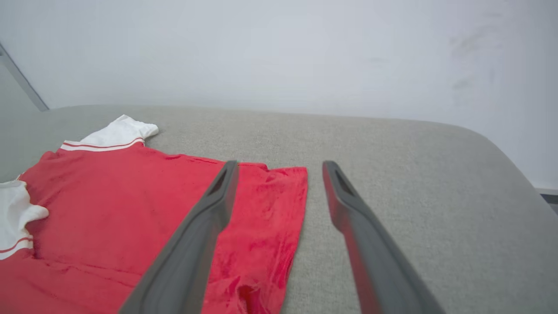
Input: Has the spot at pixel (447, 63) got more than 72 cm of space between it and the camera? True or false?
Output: False
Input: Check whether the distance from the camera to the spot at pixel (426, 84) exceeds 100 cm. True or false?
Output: False
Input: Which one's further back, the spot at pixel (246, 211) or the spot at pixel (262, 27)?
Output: spot at pixel (262, 27)
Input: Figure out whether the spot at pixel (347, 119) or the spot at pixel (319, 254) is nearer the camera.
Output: spot at pixel (319, 254)
